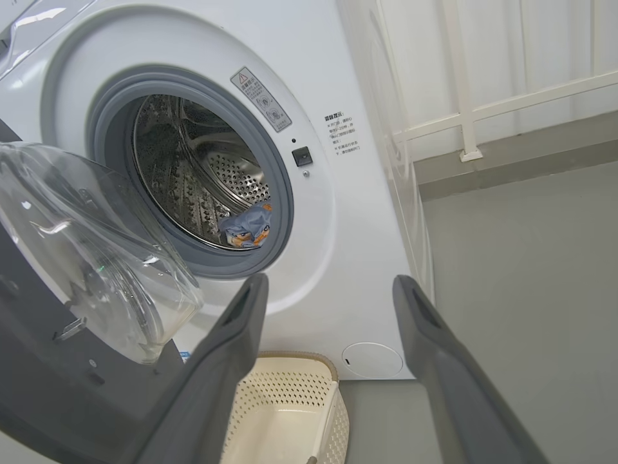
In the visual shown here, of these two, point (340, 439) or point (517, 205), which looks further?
point (517, 205)

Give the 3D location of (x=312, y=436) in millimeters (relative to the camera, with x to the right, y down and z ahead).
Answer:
(7, 356, 548)

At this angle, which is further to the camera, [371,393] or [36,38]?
[371,393]

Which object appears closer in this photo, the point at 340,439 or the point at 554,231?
the point at 340,439

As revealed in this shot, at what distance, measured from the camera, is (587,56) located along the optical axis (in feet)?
2.794

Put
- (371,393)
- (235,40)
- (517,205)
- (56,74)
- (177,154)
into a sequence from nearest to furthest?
(235,40), (56,74), (371,393), (177,154), (517,205)

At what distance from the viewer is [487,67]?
0.928 m

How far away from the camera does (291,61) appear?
323 millimetres

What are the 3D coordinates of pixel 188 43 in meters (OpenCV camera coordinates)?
(-0.134, -0.210, 0.352)

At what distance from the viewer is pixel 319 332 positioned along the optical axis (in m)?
0.521

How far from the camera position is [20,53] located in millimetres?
400

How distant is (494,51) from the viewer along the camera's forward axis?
0.902 meters

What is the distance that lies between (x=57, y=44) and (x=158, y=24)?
13.9cm

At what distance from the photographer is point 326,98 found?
33.2cm

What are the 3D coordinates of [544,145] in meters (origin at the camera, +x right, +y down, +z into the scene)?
(0.750, -0.274, 0.966)

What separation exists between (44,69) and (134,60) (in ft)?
0.423

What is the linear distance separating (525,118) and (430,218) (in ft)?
1.623

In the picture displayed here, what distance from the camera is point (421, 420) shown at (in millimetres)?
479

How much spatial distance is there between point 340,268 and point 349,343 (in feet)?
0.496

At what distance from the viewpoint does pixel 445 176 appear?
3.418 feet

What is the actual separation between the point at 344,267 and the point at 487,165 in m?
0.819

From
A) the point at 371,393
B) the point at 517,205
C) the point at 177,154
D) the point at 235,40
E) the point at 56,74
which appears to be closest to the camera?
the point at 235,40

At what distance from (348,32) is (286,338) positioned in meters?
0.459
